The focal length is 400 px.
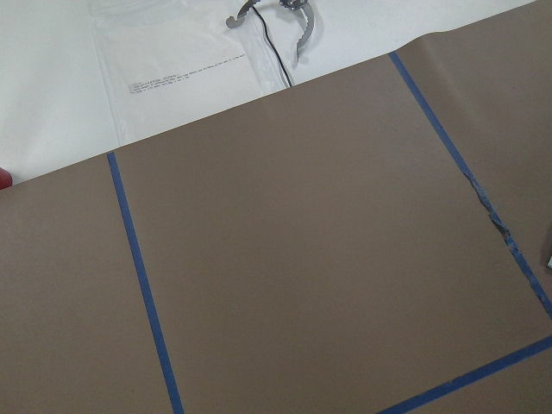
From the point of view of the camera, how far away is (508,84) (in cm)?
52.6

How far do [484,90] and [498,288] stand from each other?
260 mm

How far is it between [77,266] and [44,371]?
116 millimetres

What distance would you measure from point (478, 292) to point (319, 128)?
268 millimetres

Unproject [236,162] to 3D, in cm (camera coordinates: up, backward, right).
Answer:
(5.9, -50.5, -5.0)

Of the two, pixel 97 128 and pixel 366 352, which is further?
pixel 97 128

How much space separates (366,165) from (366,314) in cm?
17.9

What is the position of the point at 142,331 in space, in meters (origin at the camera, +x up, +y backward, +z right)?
(-0.134, -0.439, -0.146)

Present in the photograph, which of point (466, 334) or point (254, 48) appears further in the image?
point (254, 48)

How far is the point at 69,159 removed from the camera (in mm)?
637

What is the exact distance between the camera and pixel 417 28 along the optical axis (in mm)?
696

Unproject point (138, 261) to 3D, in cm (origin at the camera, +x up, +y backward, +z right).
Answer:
(-6.1, -46.7, -16.1)

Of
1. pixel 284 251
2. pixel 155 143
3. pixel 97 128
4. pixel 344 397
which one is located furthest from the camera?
pixel 97 128

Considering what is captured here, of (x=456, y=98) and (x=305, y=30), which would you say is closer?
(x=456, y=98)

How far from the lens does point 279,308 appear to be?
0.440 meters

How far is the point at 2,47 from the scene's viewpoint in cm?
72.5

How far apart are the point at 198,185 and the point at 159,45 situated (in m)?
0.349

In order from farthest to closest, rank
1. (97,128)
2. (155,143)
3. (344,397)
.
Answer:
(97,128)
(155,143)
(344,397)

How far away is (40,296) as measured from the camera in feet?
1.501

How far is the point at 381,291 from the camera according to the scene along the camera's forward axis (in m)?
0.441

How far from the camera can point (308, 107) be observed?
0.528 metres

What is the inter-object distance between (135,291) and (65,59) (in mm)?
486

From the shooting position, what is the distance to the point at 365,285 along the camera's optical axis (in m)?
0.444
